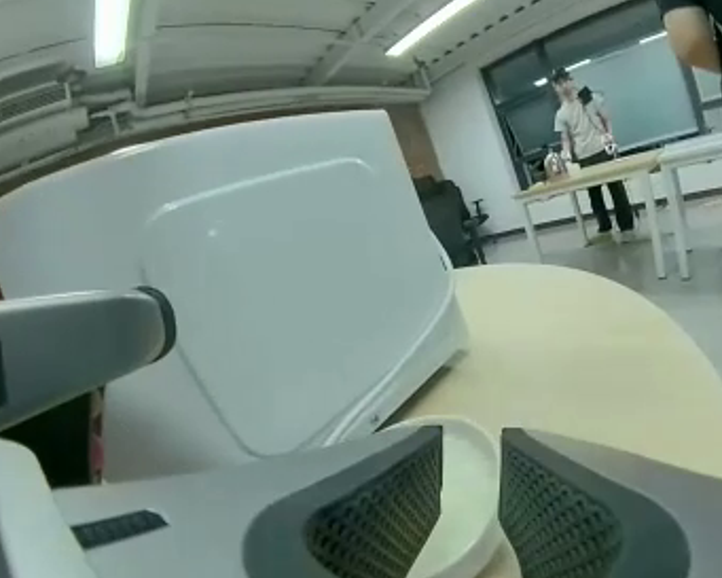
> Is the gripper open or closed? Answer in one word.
Open
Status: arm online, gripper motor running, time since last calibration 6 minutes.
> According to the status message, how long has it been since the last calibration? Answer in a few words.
6 minutes
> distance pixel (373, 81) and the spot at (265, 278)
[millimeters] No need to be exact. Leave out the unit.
5080
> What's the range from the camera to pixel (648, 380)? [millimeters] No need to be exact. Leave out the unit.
160
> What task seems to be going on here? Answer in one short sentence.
The gripper seems to be reaching for a pale round dish or container beside a large white object.
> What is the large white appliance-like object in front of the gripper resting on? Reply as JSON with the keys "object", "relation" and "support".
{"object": "large white appliance-like object", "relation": "on", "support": "light wood-coloured table"}
